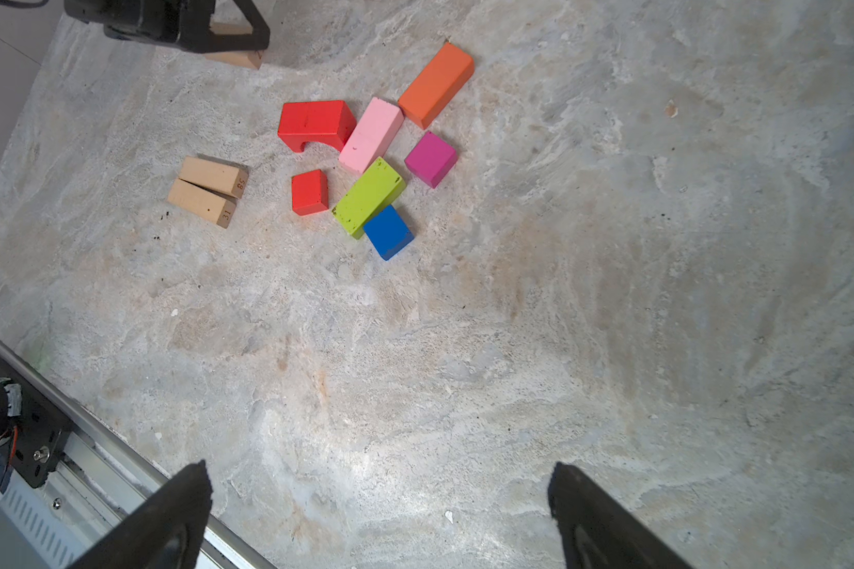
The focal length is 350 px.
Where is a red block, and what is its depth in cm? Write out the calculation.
Pixel: (314, 122)
Opposite edges: (279, 128), (356, 124)
Size in pixels = sqrt((356 - 279)^2 + (128 - 124)^2) = 77 px
Actual size: about 7.0 cm
Depth = focal length * actual size / size in pixels = 350 * 7.0 / 77 = 31.8 cm
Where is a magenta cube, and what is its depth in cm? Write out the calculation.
Pixel: (431, 160)
Opposite edges: (415, 146), (447, 172)
Size in pixels = sqrt((447 - 415)^2 + (172 - 146)^2) = 41 px
Actual size: about 3.3 cm
Depth = focal length * actual size / size in pixels = 350 * 3.3 / 41 = 28.2 cm
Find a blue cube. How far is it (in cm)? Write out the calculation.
Pixel: (386, 229)
Opposite edges: (375, 215), (400, 249)
Size in pixels = sqrt((400 - 375)^2 + (249 - 215)^2) = 42 px
Actual size: about 3.3 cm
Depth = focal length * actual size / size in pixels = 350 * 3.3 / 42 = 27.5 cm
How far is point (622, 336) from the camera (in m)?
0.23
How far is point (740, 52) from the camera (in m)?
0.23
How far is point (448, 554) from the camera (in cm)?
24.2
